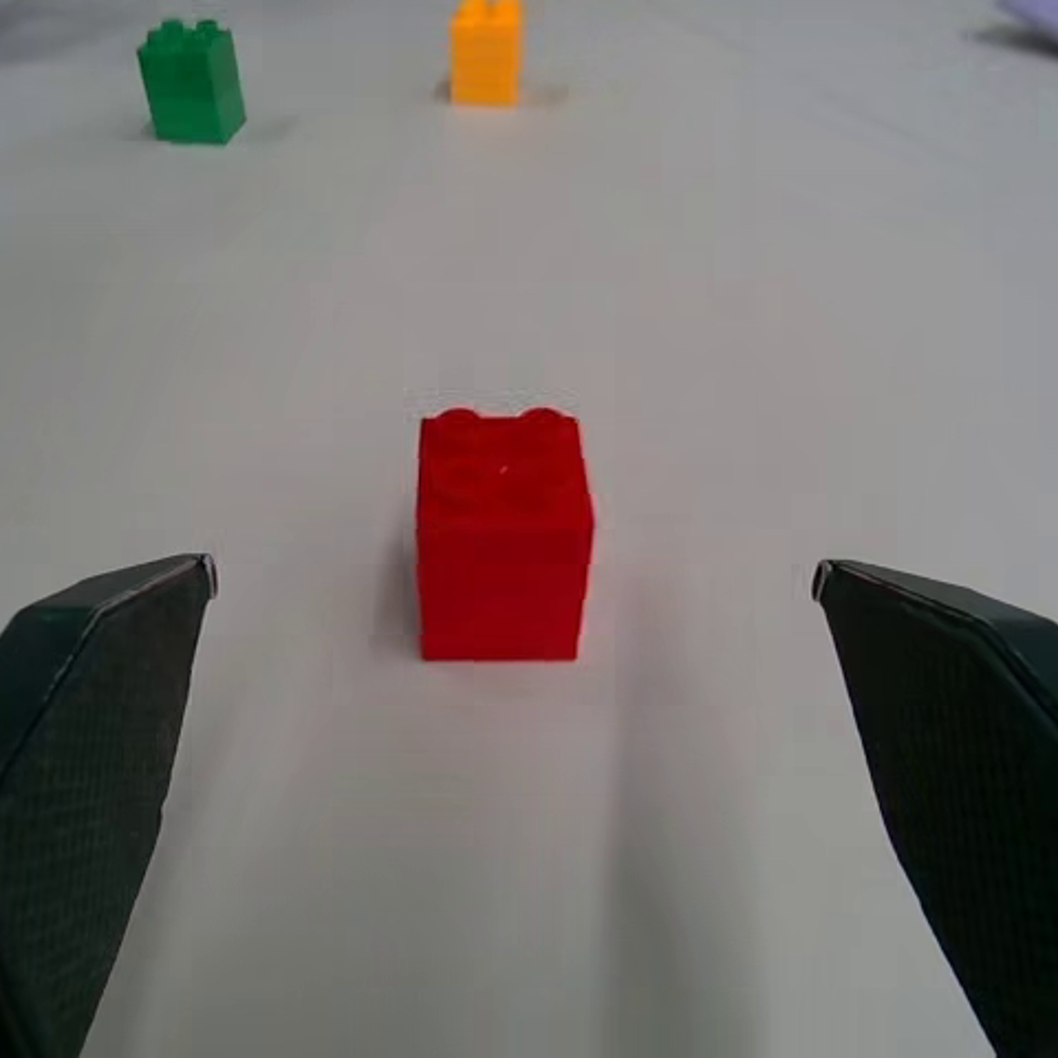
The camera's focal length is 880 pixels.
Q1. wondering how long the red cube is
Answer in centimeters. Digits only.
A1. 4.6

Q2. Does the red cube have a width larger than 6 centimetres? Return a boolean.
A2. false

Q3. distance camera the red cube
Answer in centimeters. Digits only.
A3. 14.4

